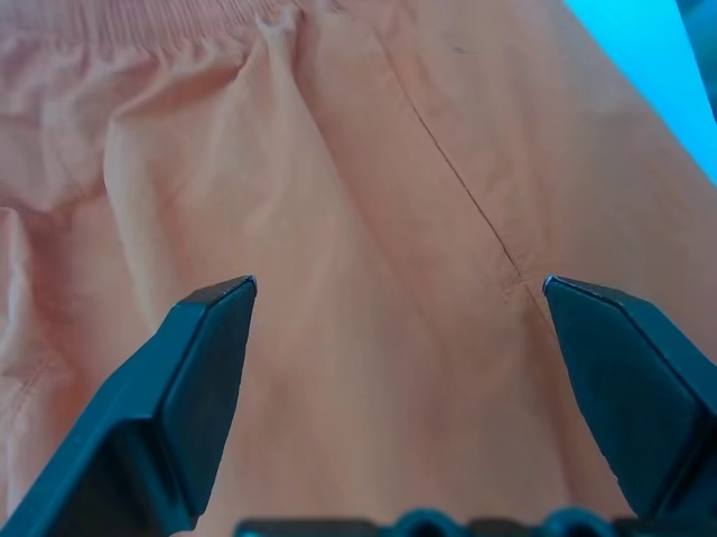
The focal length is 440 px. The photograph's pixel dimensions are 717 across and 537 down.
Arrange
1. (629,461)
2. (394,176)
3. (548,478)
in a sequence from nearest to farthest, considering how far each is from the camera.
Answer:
(629,461) < (548,478) < (394,176)

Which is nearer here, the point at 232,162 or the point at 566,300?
the point at 566,300

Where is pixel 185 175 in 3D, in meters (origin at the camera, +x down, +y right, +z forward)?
(-0.039, -0.069, 0.176)

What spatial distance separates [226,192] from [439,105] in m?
0.091

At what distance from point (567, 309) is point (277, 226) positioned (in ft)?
0.342

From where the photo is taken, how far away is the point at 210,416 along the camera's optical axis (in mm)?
75

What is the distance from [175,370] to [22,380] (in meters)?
0.115

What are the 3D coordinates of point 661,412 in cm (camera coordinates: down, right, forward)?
(2.2, 4.6, 6.7)

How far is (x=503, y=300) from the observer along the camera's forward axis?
5.49 inches

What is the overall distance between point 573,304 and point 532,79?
0.359ft

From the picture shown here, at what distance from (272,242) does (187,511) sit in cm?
10.4

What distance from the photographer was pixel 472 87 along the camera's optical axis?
0.566ft

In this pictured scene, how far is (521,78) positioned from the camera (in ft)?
0.551

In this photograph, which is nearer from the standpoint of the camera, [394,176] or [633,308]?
[633,308]

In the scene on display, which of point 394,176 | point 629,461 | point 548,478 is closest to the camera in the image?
point 629,461

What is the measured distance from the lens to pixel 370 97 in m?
0.184

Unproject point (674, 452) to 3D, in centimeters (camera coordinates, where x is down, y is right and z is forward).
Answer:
(2.7, 4.7, 6.4)

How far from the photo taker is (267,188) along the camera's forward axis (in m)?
0.170

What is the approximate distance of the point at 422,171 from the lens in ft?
0.548

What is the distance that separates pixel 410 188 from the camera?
16.5cm

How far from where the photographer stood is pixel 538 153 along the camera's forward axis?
0.506 ft
